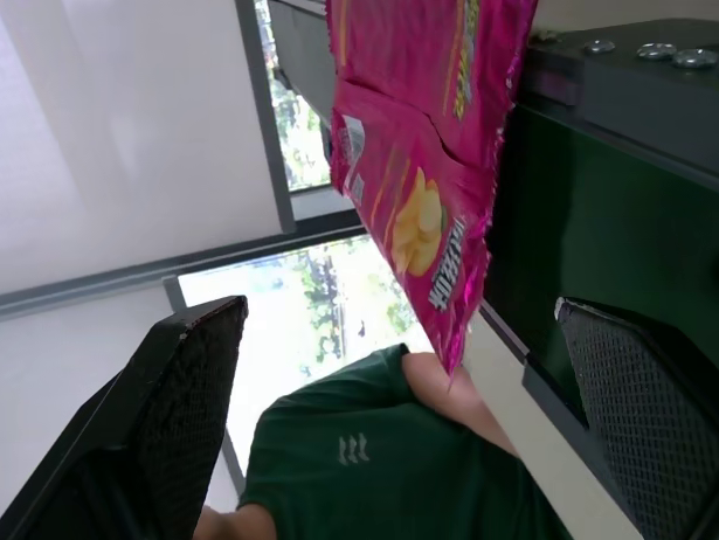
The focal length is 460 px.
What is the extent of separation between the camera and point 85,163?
87.3 cm

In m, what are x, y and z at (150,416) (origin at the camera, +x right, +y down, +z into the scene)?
(-0.028, 0.020, 0.061)

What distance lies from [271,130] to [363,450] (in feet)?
2.030

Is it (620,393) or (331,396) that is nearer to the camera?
(620,393)

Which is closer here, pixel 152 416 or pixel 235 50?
pixel 152 416

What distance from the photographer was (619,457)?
0.266ft

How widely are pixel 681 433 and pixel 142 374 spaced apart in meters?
0.075

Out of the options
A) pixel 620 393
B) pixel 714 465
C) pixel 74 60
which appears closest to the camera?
pixel 714 465

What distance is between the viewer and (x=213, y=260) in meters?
1.014

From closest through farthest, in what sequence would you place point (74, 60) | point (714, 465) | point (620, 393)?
point (714, 465) < point (620, 393) < point (74, 60)

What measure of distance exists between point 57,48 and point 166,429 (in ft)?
3.123

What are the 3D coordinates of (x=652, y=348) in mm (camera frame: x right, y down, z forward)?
(45, 12, 70)

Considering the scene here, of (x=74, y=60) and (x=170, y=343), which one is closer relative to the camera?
(x=170, y=343)

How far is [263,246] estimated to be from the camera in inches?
40.44

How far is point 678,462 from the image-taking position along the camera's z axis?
0.063 m

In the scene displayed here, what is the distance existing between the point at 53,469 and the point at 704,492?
0.083 metres

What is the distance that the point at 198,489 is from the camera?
0.240 ft

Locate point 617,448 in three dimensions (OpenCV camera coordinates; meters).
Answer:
(0.046, 0.032, 0.081)

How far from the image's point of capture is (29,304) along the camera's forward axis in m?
0.966

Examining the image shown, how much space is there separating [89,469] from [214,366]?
29mm

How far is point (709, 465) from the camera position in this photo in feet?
0.189

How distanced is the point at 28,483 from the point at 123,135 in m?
0.944

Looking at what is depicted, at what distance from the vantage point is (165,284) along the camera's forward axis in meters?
1.014
